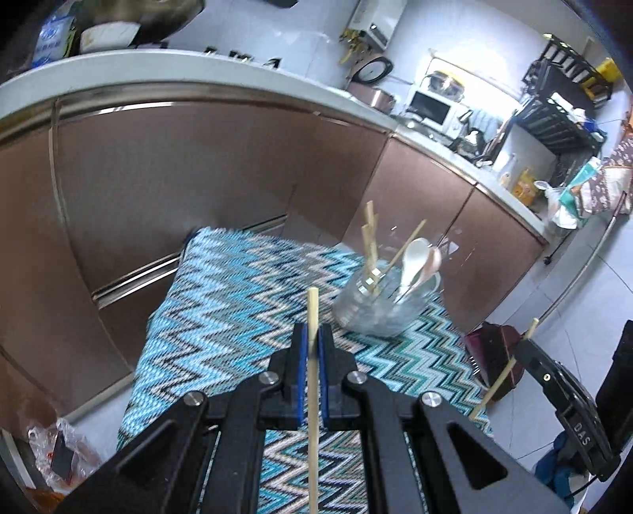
(1) What's the camera depth reading for the spot at pixel x=233, y=364 in metres?
Solution: roughly 0.291 meters
(2) What's the length of the vector from the spot at pixel x=122, y=376 to the spot at pixel x=233, y=364 in metres?
Solution: roughly 0.474 meters
(3) For this photo, is the spot at pixel x=122, y=376 or the spot at pixel x=126, y=274 closer to the camera?
Solution: the spot at pixel x=126, y=274
(4) closer to camera: the spot at pixel x=321, y=472 or the spot at pixel x=249, y=303?
Solution: the spot at pixel x=321, y=472
(5) How far does the spot at pixel x=202, y=226 lie from the point of view of this shot in metres?
Solution: roughly 0.464 meters
(6) For this image, determine the depth of the spot at pixel x=350, y=193. (in metres)
Solution: roughly 1.027 meters
(7) I'd like to know the distance between the spot at pixel x=202, y=226 and the spot at pixel x=249, y=303. (in metres)
Solution: roughly 0.211 meters
